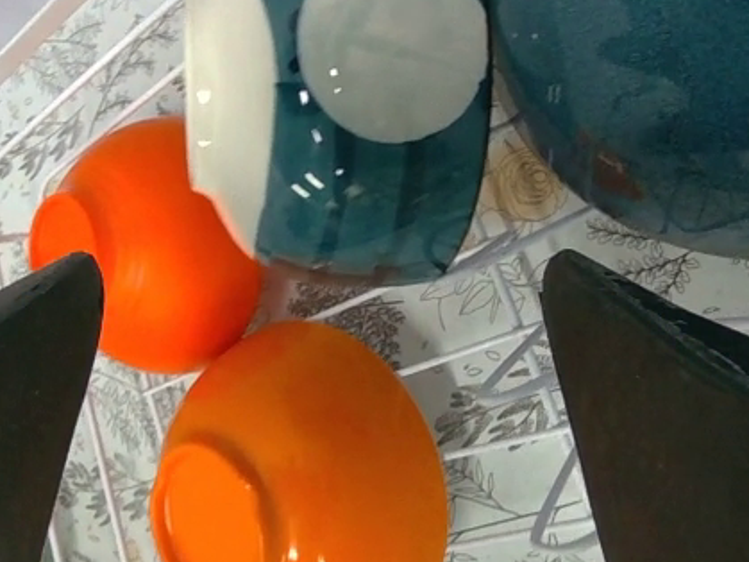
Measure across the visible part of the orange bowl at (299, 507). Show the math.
True size ≈ 9.3 cm
Opposite edges: (161, 459), (438, 459)
Size in pixels = 438 - 161 = 277 px
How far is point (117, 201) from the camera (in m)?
0.293
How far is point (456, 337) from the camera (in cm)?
28.7
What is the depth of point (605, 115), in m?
0.145
